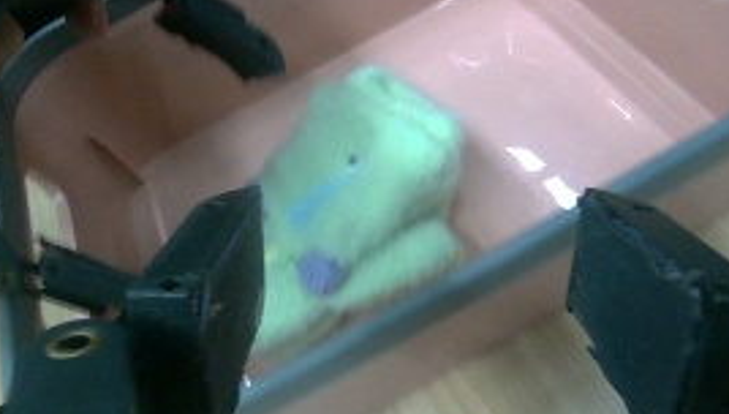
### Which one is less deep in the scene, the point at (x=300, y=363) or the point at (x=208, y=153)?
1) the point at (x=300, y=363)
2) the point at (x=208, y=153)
1) the point at (x=300, y=363)

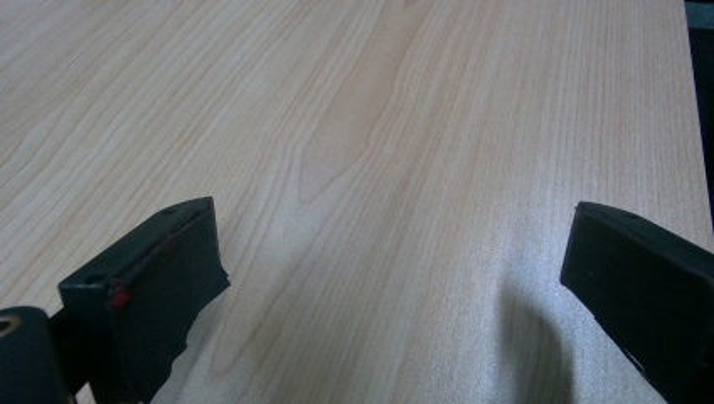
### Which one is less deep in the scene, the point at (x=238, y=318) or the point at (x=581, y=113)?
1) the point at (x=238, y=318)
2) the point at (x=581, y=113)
1) the point at (x=238, y=318)

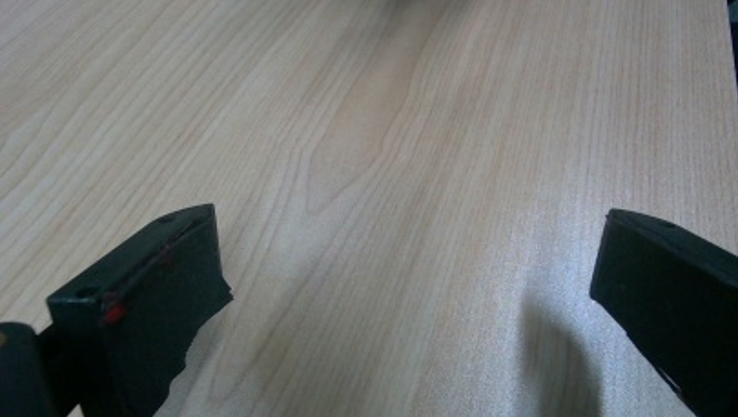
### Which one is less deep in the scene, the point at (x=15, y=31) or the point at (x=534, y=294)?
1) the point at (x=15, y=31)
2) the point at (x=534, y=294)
2) the point at (x=534, y=294)

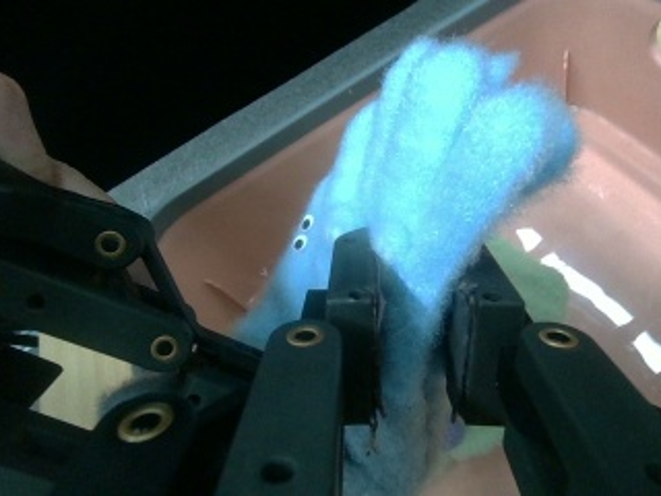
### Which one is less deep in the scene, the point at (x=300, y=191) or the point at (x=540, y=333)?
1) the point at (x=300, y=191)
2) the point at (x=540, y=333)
2) the point at (x=540, y=333)

